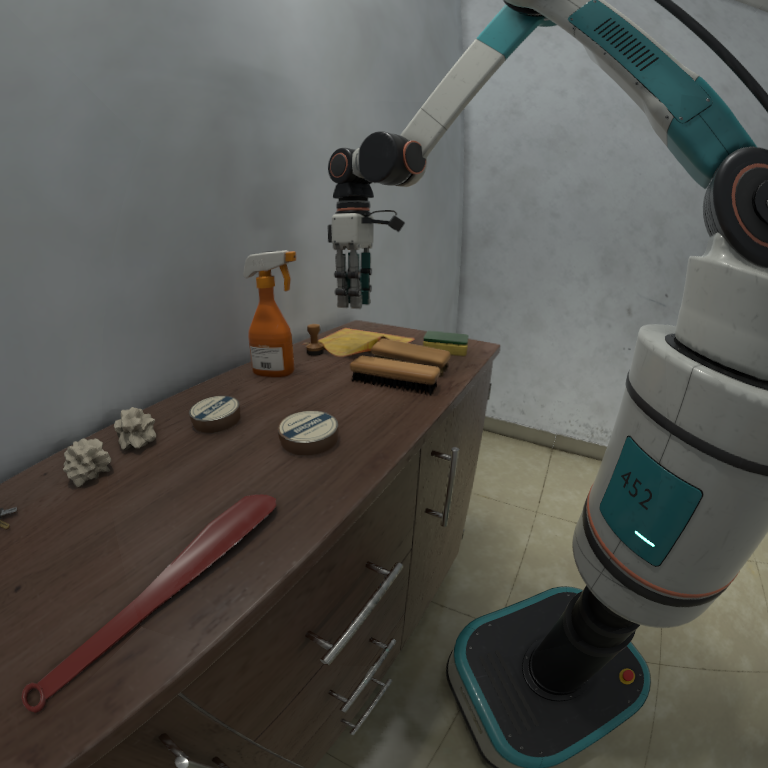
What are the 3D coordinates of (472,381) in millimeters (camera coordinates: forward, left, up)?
(648, -163, 5)

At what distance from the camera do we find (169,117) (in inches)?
15.95

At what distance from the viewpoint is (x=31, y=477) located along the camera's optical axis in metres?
0.315

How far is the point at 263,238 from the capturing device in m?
0.675

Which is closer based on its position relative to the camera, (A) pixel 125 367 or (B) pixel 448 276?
(A) pixel 125 367

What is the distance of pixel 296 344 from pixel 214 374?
0.219 m

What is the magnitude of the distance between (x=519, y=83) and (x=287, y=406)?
1824 millimetres

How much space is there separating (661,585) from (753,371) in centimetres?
26.7

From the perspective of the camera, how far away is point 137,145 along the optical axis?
0.381 m

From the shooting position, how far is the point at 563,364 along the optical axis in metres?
1.664

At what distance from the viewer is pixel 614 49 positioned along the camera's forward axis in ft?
0.710

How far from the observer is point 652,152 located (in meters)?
1.056

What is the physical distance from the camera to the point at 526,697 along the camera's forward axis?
55.1 centimetres

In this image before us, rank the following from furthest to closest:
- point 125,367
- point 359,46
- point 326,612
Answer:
1. point 359,46
2. point 125,367
3. point 326,612

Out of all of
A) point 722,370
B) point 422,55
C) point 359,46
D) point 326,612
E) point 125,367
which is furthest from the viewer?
point 422,55

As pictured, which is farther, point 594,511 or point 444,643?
point 444,643

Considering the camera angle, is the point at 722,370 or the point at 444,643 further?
the point at 444,643

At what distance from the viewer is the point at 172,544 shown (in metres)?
0.275

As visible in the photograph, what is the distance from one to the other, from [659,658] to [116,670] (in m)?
1.379

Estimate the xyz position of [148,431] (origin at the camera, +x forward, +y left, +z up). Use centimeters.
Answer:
(41.7, 32.3, -6.5)

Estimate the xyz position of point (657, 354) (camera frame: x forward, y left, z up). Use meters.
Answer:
(0.304, -0.290, 0.031)

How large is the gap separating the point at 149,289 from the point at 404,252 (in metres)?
0.912

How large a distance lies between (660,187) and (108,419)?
2.037m
